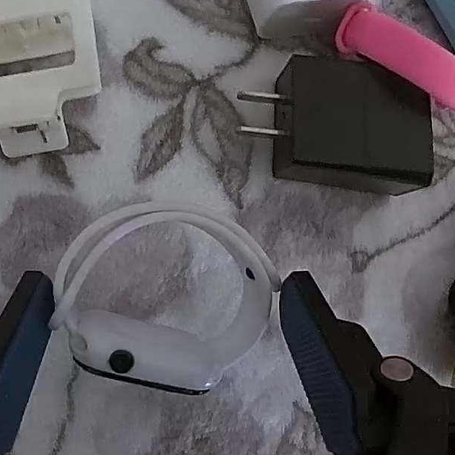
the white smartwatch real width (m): 0.062
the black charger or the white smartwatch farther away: black charger
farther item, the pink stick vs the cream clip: cream clip
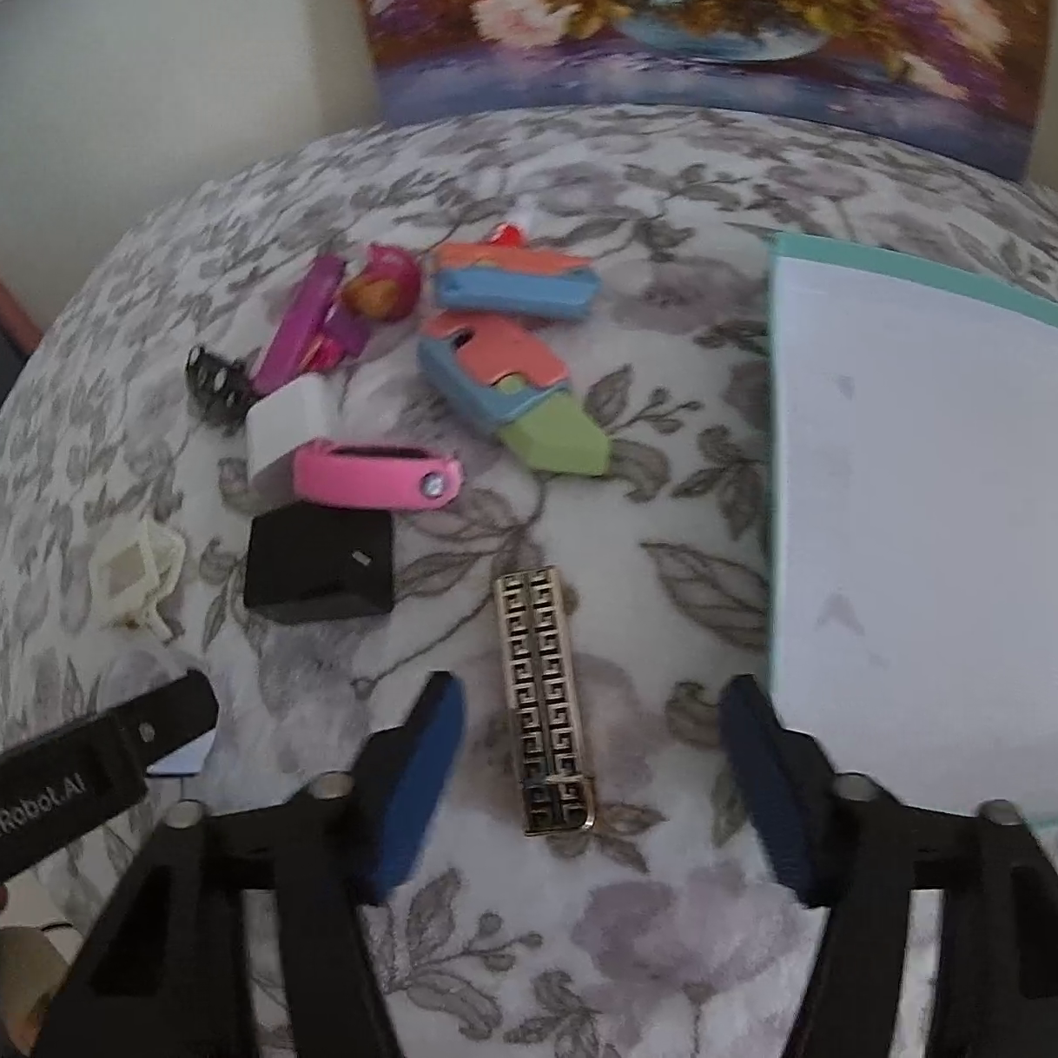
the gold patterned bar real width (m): 0.020
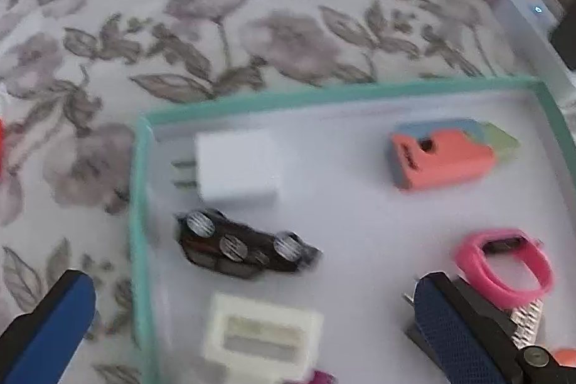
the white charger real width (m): 0.045
